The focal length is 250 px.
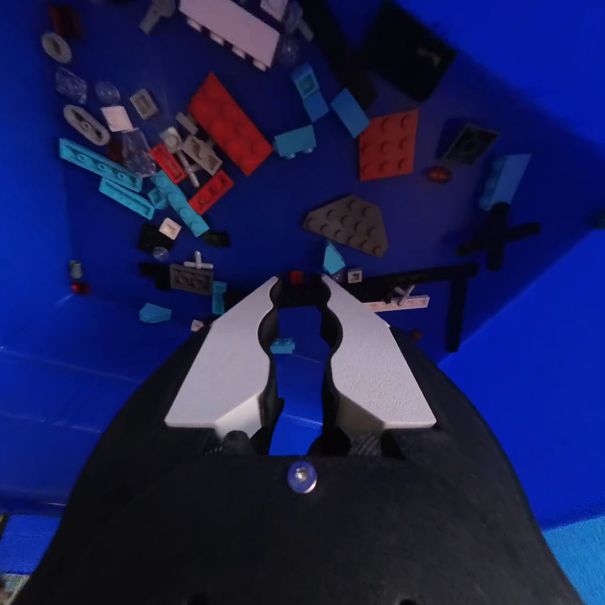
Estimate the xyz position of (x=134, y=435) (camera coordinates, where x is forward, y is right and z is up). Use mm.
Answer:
(60, -40, -32)

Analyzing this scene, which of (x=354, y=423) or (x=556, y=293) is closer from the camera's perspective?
(x=354, y=423)

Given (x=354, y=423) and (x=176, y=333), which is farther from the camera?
(x=176, y=333)

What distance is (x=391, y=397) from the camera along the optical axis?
0.071 m

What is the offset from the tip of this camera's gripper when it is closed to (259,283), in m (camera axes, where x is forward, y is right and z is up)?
(0.006, -0.026, -0.003)

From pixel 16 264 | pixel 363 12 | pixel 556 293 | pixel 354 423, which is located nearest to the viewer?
pixel 354 423

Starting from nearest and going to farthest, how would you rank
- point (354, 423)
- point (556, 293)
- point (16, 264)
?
point (354, 423) < point (16, 264) < point (556, 293)

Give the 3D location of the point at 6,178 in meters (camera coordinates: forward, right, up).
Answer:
(0.098, -0.114, 0.048)

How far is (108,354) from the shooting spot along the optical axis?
145mm

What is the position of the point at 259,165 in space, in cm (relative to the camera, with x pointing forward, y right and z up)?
(11.9, -2.0, 6.4)

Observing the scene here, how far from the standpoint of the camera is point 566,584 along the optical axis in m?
0.042

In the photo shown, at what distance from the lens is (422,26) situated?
8.8 cm

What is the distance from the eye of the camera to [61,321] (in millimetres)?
144

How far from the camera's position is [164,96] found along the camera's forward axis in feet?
0.343

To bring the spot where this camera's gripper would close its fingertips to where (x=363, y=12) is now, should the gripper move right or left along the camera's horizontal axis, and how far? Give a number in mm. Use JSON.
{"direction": "right", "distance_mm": 23}

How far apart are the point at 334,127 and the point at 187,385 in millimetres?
116

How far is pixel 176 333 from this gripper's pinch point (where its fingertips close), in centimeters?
9.3

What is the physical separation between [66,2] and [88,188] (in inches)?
2.53

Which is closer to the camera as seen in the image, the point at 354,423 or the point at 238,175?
the point at 354,423

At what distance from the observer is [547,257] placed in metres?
0.148

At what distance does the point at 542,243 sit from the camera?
0.468 ft

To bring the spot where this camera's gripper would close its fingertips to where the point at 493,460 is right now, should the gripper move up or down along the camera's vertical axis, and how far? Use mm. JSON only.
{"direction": "down", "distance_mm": 51}

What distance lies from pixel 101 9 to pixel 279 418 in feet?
0.647

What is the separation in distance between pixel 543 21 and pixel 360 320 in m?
0.119

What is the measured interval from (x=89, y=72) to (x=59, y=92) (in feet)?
0.049

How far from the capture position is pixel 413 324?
18.0 centimetres

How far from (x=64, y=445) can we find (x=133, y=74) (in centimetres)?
15.8
